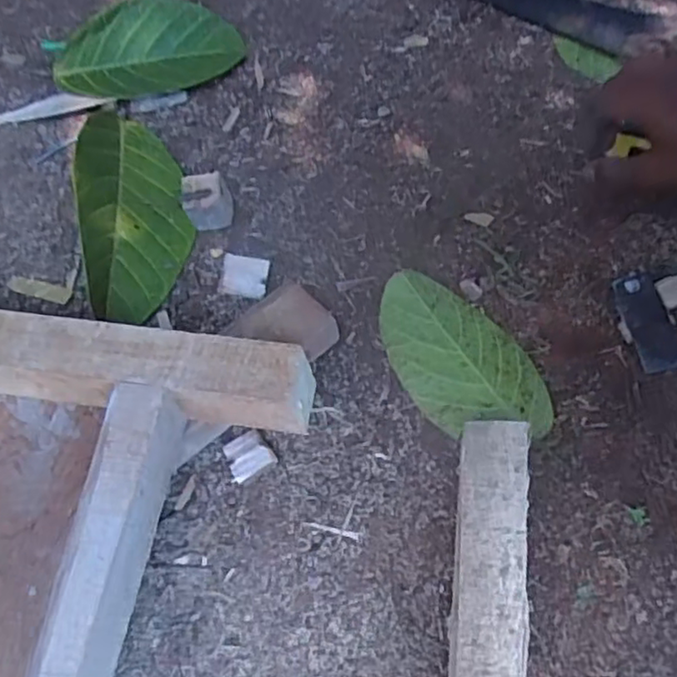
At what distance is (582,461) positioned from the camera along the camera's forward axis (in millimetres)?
457

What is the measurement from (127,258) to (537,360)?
1.097 feet

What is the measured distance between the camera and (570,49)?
2.093 ft

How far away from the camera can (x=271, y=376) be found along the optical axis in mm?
385

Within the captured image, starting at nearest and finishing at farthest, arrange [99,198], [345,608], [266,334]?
[345,608], [266,334], [99,198]

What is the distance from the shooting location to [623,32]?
0.630 meters

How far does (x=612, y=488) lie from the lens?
447 millimetres

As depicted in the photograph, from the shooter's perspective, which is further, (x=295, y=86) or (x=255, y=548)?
(x=295, y=86)

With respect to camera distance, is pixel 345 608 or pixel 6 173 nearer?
pixel 345 608

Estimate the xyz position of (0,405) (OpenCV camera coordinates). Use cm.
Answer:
(-22.8, 4.5, 45.8)

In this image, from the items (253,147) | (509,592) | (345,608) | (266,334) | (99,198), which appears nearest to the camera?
(509,592)

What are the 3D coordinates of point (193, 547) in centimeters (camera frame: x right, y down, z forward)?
(-9.6, 13.8, 44.4)

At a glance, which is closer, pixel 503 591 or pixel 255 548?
pixel 503 591

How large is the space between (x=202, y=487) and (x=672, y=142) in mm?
398

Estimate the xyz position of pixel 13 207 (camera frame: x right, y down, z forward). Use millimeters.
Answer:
(-285, -115, 595)

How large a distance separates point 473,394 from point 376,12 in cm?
42.8

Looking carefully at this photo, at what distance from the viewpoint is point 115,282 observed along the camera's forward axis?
0.537 meters

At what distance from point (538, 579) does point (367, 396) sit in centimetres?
16.8

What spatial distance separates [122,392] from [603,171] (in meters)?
0.358

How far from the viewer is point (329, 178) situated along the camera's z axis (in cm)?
59.3

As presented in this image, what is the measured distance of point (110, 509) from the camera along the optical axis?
14.23 inches

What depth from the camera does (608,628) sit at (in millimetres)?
408

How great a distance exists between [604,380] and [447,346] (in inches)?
4.66
